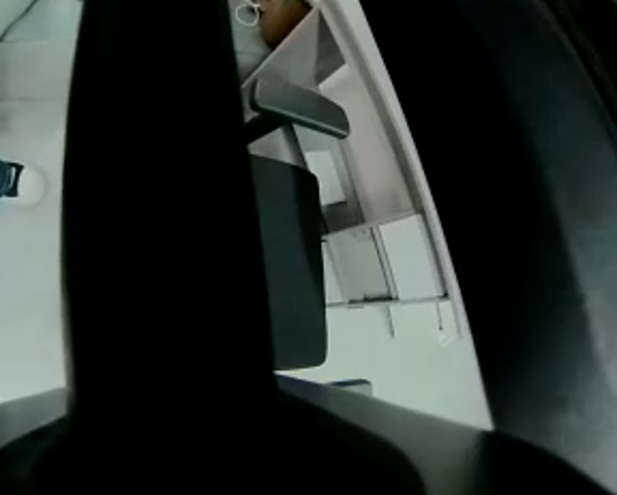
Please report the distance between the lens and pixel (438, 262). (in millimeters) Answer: Approximately 770 mm.
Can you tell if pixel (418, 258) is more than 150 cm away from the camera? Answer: No.
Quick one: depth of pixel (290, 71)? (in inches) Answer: Approximately 44.4 in.
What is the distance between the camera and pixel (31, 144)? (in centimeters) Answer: Approximately 73.7 cm.
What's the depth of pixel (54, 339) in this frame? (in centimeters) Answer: Approximately 73.3 cm.
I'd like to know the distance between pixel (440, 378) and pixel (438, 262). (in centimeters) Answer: Approximately 153.5 cm.
